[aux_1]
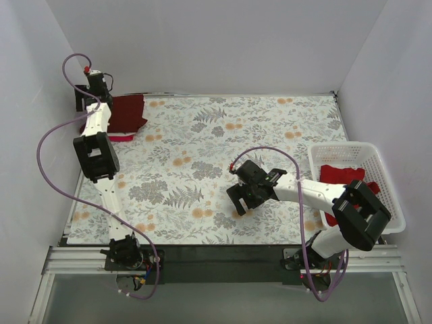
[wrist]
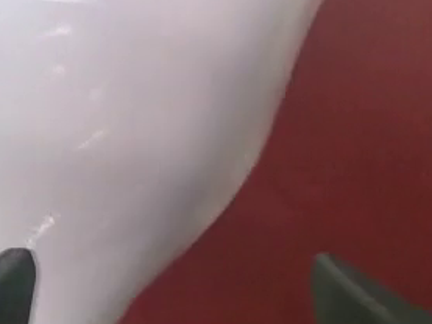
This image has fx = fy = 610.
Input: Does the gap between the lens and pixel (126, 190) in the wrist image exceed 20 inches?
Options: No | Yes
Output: No
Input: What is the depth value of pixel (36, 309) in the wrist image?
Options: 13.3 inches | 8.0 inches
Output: 8.0 inches
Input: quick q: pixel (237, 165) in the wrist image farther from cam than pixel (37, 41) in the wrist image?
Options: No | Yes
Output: Yes
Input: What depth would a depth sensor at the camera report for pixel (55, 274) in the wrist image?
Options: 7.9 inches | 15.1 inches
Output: 7.9 inches
